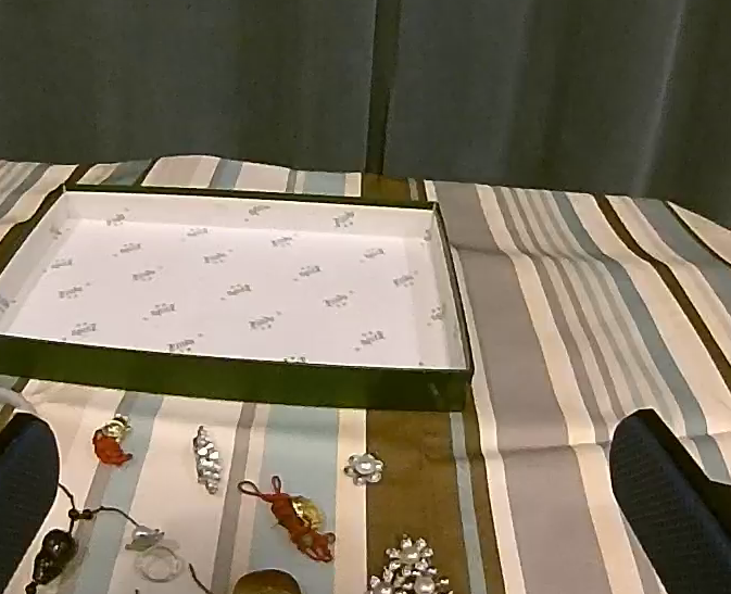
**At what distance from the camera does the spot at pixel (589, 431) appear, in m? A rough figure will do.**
0.40

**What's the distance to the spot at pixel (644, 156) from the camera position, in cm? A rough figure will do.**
96

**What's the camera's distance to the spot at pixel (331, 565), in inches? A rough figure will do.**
12

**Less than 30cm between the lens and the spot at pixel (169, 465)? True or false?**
False.

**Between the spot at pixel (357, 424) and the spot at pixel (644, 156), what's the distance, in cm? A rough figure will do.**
77

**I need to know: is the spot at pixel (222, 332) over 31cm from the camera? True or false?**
True.

